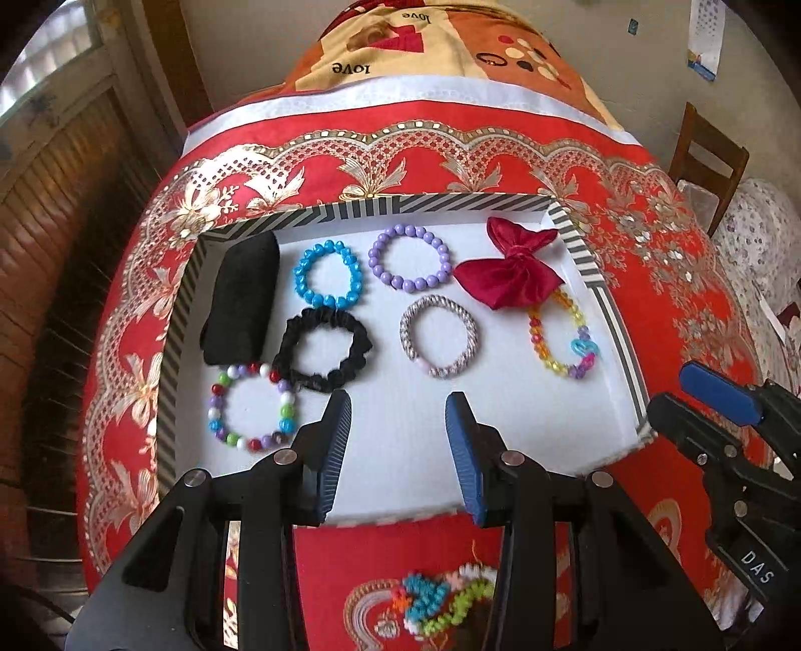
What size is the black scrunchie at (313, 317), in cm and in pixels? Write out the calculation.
Real size ≈ 5.7 cm
Opposite edges: (310, 388), (338, 310)
Size in the image = √((338 − 310)² + (388 − 310)²) = 83 px
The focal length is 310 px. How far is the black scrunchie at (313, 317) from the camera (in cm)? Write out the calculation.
Distance = focal length × real size ÷ size in the image = 310 × 5.7 ÷ 83 = 21.3 cm
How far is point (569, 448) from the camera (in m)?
0.178
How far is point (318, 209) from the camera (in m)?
0.232
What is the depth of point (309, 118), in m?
0.297
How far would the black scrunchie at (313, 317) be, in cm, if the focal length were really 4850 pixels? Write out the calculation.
Distance = focal length × real size ÷ size in the image = 4850 × 5.7 ÷ 83 = 333.1 cm
